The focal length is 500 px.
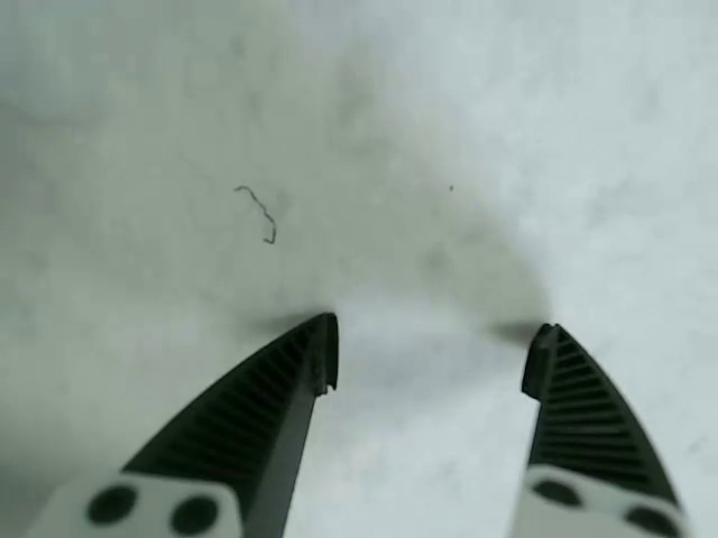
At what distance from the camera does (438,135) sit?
0.354ft

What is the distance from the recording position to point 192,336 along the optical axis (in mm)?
124

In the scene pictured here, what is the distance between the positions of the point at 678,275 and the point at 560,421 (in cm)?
5.5

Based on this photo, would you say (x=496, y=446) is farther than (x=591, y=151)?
Yes

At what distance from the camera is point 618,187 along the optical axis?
11.3 cm

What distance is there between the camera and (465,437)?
13.6 centimetres

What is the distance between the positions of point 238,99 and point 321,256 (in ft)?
0.12

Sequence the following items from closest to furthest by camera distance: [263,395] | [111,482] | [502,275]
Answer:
1. [111,482]
2. [263,395]
3. [502,275]

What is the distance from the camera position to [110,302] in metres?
0.12

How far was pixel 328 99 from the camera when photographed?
0.343ft

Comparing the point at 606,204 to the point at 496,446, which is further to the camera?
the point at 496,446

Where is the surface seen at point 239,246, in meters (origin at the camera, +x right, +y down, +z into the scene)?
(-0.030, -0.005, 0.116)

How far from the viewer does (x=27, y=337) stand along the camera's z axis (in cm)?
12.2

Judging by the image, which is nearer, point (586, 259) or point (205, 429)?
point (205, 429)

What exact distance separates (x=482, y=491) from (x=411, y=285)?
2.62 inches

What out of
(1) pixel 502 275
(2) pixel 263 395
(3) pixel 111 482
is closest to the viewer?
(3) pixel 111 482

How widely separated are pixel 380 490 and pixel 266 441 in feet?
0.21

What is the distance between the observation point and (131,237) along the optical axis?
11.4 centimetres

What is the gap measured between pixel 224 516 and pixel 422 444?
2.97 inches

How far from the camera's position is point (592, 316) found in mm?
124

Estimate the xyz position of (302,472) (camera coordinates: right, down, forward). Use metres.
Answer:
(-0.018, 0.056, 0.139)

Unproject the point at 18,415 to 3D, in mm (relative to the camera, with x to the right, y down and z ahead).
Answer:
(-91, 38, 130)
